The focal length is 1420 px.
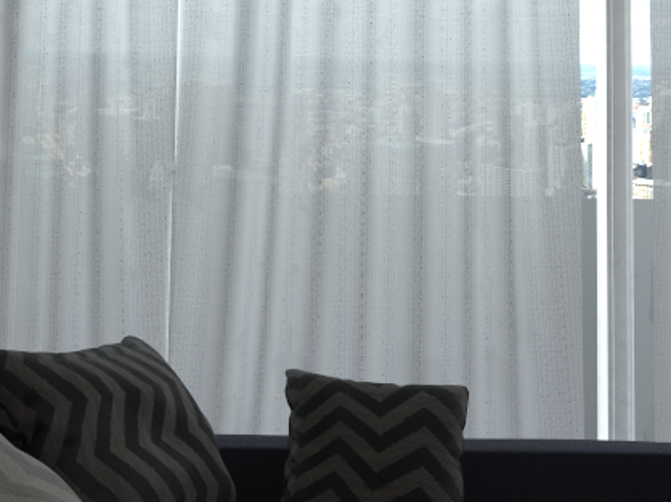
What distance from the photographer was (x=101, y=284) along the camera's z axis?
380cm

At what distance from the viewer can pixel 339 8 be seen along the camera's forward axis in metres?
3.82

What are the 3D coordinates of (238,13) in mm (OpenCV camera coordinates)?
(-263, -640, 3789)

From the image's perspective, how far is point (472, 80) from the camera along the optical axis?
3.86 m

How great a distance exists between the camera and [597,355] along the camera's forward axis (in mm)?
4011

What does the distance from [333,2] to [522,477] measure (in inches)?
53.5

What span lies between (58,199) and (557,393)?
144 centimetres

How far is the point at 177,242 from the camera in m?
3.84

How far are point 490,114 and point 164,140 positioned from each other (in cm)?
89

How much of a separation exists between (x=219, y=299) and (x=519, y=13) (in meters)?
1.14

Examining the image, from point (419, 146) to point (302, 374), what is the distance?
860 millimetres

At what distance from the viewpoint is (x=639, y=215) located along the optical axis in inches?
160

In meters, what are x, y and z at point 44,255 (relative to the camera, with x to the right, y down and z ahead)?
(-0.79, 0.01, 3.84)

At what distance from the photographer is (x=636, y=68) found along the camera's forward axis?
4.06m

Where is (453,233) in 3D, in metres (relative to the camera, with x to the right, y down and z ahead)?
(0.32, -0.05, 3.89)

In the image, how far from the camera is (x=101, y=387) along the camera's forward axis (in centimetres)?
286

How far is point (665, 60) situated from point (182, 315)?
148 cm

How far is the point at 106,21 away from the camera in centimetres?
379
